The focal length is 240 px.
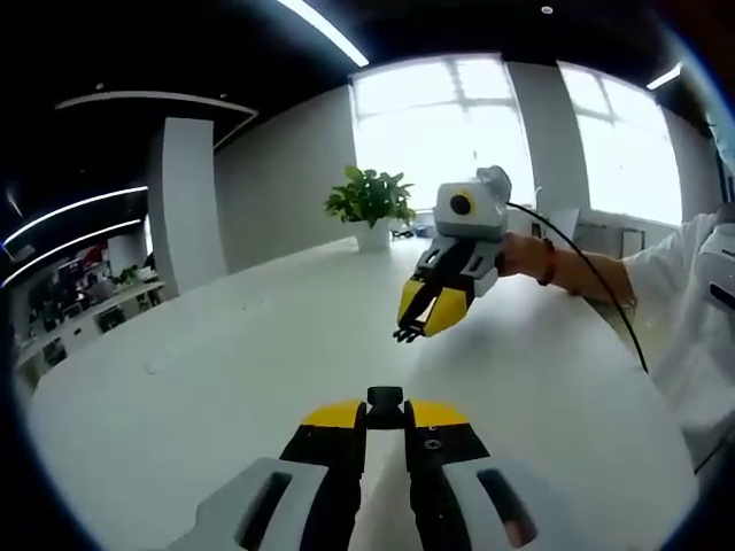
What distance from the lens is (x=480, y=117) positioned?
168.5 centimetres

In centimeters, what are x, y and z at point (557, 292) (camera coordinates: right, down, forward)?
(29.1, 0.9, 31.4)

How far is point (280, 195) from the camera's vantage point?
100.32 inches

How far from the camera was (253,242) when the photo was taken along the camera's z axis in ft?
9.431

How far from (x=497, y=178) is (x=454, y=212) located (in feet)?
0.221

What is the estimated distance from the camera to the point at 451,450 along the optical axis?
0.063m

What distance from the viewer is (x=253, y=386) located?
0.192 meters

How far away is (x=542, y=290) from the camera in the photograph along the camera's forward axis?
32.7 cm

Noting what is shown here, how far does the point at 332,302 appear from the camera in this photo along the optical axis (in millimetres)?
397

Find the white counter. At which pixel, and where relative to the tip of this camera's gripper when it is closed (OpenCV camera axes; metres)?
(207, 379), offset (-0.182, 0.050, 0.076)

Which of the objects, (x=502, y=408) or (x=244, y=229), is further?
(x=244, y=229)

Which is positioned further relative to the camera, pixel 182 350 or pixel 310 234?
pixel 310 234

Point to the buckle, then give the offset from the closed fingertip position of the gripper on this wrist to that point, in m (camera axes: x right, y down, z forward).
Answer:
(385, 398), offset (0.006, 0.006, -0.012)

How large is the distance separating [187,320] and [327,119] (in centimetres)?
256.2

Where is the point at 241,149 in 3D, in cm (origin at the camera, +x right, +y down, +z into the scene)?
(-187.7, -188.7, 256.3)

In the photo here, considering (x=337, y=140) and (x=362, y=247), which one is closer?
(x=362, y=247)

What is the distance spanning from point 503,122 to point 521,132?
0.637 ft

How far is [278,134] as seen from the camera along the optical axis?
2343 millimetres

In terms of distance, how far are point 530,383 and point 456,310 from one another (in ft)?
0.309
